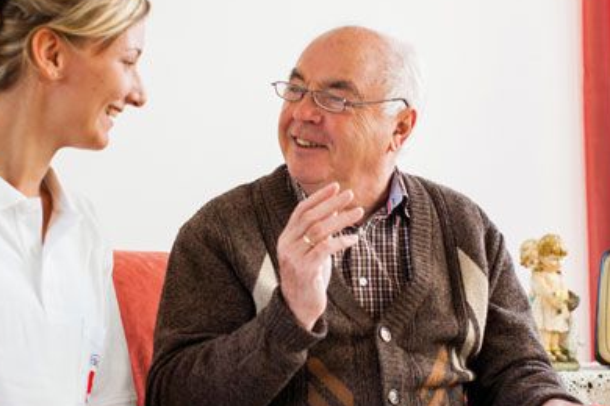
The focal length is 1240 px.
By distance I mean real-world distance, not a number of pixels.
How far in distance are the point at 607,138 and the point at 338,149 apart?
1.79m

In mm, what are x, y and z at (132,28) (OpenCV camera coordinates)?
(-219, -221, 1587)

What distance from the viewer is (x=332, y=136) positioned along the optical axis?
1.90 meters

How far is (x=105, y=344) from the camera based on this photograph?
1.66 meters

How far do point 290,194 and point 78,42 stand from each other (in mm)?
508

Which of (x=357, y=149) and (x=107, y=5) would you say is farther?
(x=357, y=149)

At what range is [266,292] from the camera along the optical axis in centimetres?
179

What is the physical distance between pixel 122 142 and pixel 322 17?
0.64 meters

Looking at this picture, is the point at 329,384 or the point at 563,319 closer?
the point at 329,384

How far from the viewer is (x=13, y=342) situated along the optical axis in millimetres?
1422

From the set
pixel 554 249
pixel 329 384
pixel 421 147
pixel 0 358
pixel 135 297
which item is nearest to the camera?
pixel 0 358

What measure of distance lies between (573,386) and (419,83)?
77 cm

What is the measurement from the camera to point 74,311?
154 cm

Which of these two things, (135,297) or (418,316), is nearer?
(418,316)

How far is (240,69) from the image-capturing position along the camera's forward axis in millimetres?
2848

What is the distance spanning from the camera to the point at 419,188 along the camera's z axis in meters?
2.00

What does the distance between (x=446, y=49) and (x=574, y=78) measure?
0.46m

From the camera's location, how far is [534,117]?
134 inches

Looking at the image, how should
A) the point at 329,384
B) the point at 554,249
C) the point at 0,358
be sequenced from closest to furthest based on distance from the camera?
the point at 0,358
the point at 329,384
the point at 554,249

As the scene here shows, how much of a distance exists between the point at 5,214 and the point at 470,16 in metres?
2.04

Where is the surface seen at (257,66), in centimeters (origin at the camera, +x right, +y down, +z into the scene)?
(-11, -32, 287)

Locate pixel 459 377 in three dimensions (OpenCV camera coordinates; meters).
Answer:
(0.23, 0.26, 1.87)

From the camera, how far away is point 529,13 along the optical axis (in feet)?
11.2
